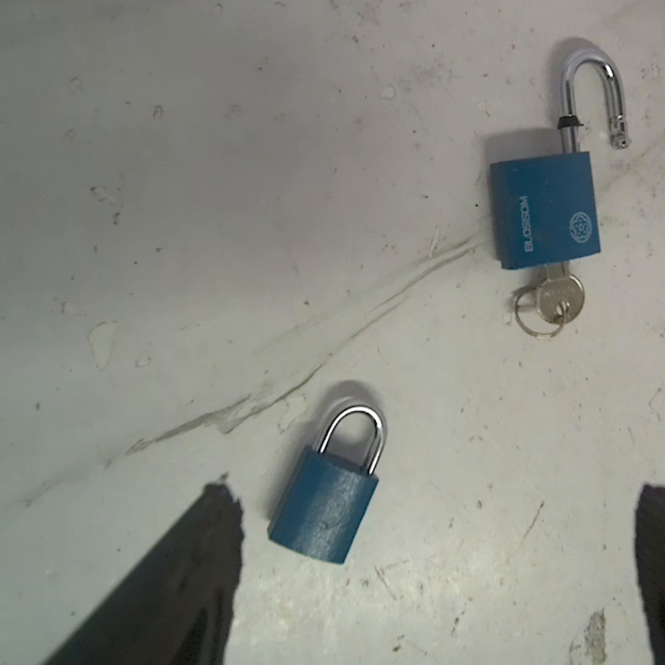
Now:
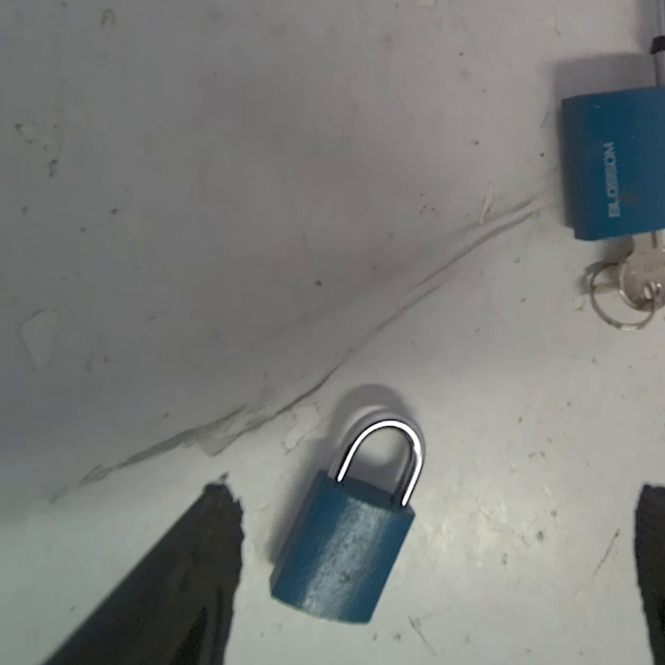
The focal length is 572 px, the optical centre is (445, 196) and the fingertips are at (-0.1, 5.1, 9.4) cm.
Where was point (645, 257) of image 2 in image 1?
[557, 283]
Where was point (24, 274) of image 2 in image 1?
[93, 295]
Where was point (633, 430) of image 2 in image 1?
[553, 421]
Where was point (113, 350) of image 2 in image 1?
[154, 352]
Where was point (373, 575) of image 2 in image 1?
[346, 525]
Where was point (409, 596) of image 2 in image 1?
[375, 549]
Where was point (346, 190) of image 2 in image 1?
[327, 233]
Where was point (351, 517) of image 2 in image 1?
[330, 478]
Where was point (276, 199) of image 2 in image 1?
[276, 240]
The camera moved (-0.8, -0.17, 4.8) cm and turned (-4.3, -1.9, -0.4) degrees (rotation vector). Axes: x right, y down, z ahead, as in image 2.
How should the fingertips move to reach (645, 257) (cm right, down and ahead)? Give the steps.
In image 1: (557, 283)
Lens distortion: small
Corrected for the turn = (557, 283) rotated by (4.3, 1.9, 0.4) degrees = (575, 241)
Parallax in x = 575 - 645 = -70 px
Pixels from centre = 575 - 445 = 130 px
Depth = (focal length × move right - pixels from centre × move ahead) / parallax = (572 × (-0.8) - 130 × 4.8) / (-70) = (-457.6 - 624) / (-70) = -1081.6 / (-70) = 15.5 cm
Right of the camera = (x - centre x) × depth / focal length = (645 - 445) × 15.5 / 572 = 5.4 cm
Down from the camera = (y - centre y) × depth / focal length = (257 - 196) × 15.5 / 572 = 1.7 cm
Offset = (right, down, depth) - fingertips = (5.4, 1.7, 15.5) - (-0.1, 5.1, 9.4) = (5.5, -3.4, 6.1) cm
Between the fingers? no
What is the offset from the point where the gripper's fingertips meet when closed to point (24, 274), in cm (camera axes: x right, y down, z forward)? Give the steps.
In image 1: (93, 295)
Lens distortion: small
Corrected for the turn = (93, 295) rotated by (4.3, 1.9, 0.4) degrees = (121, 247)
Parallax in x = 121 - 24 = 97 px
Pixels from centre = 121 - 445 = -324 px
Depth = (focal length × move right - pixels from centre × move ahead) / parallax = (572 × (-0.8) - (-324) × 4.8) / 97 = (-457.6 - (-1555.2)) / 97 = 1097.6 / 97 = 11.3 cm
Right of the camera = (x - centre x) × depth / focal length = (24 - 445) × 11.3 / 572 = -8.3 cm
Down from the camera = (y - centre y) × depth / focal length = (274 - 196) × 11.3 / 572 = 1.5 cm
Offset = (right, down, depth) - fingertips = (-8.3, 1.5, 11.3) - (-0.1, 5.1, 9.4) = (-8.2, -3.6, 1.9) cm
Between the fingers? no
